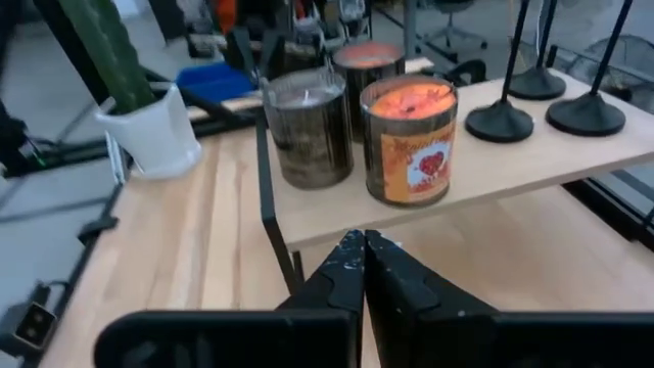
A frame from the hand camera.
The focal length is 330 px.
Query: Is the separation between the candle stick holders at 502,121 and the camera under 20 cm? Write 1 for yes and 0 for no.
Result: 0
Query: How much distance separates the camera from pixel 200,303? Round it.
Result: 42 cm
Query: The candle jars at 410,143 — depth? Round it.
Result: 25 cm
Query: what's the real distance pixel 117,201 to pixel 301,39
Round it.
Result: 44 cm
